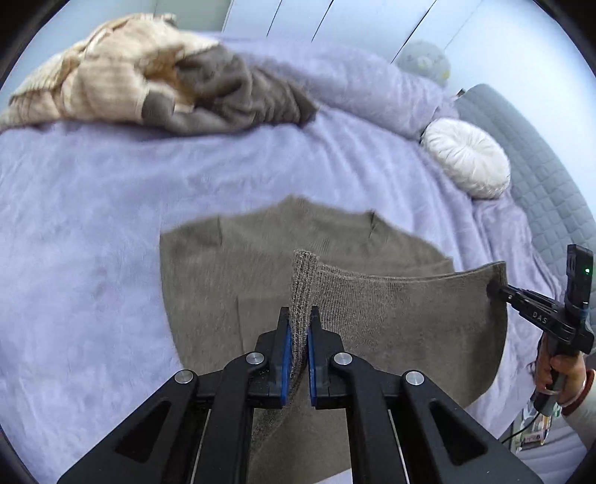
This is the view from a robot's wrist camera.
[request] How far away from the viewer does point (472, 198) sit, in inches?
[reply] 22.9 inches.
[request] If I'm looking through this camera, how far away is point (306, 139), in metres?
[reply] 0.399 metres.
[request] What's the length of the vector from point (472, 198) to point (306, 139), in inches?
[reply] 23.2 inches.
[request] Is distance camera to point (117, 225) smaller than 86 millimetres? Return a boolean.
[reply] False
